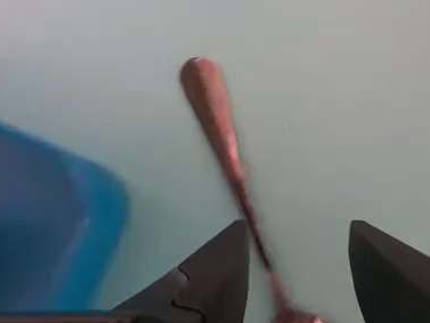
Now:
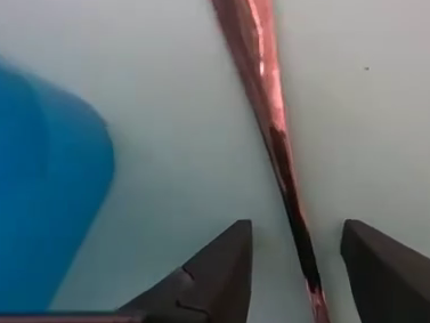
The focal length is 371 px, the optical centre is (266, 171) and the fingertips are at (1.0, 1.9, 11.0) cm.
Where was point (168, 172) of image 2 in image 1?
[166, 208]
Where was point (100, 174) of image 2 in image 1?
[117, 212]
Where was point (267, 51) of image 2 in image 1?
[227, 125]
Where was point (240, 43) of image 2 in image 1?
[210, 123]
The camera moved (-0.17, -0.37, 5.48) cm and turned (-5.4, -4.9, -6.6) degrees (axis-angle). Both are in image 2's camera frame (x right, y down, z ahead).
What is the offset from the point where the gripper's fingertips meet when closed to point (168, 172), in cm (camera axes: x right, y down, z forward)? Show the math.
Match in image 1: (166, 208)
Lens distortion: small
With the camera's turn undone = (166, 208) rotated by (5.4, 4.9, 6.6) degrees = (198, 163)
Parallax in x = 198 − 168 = 30 px
Pixels from centre = 198 − 266 = -68 px
Depth = (focal length × move right − pixels from centre × move ahead) ÷ parallax = (371 × (-0.17) − (-68) × 5.48) ÷ 30 = (-63.07 − (-372.64)) ÷ 30 = 309.57 ÷ 30 = 10.3 cm
Right of the camera = (x − centre x) × depth ÷ focal length = (168 − 266) × 10.3 ÷ 371 = -2.7 cm
Down from the camera = (y − centre y) × depth ÷ focal length = (172 − 171) × 10.3 ÷ 371 = 0.0 cm
From the fingertips = (right, down, depth) − fingertips = (-2.7, 0.0, 10.3) − (1.0, 1.9, 11.0) = (-3.7, -1.9, -0.7) cm
Between the fingers? no
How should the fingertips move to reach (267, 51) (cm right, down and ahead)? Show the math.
Match in image 1: (227, 125)
Lens distortion: small
With the camera's turn undone = (227, 125) rotated by (5.4, 4.9, 6.6) degrees = (266, 87)
Parallax in y = 87 − 51 = 36 px
Pixels from centre = 87 − 171 = -84 px
Depth = (focal length × move down − pixels from centre × move ahead) ÷ parallax = (371 × (-0.37) − (-84) × 5.48) ÷ 36 = (-137.27 − (-460.32)) ÷ 36 = 323.05 ÷ 36 = 9.0 cm
Right of the camera = (x − centre x) × depth ÷ focal length = (267 − 266) × 9.0 ÷ 371 = 0.0 cm
Down from the camera = (y − centre y) × depth ÷ focal length = (51 − 171) × 9.0 ÷ 371 = -2.9 cm
From the fingertips = (right, down, depth) − fingertips = (0.0, -2.9, 9.0) − (1.0, 1.9, 11.0) = (-1.0, -4.8, -2.0) cm
Between the fingers? no
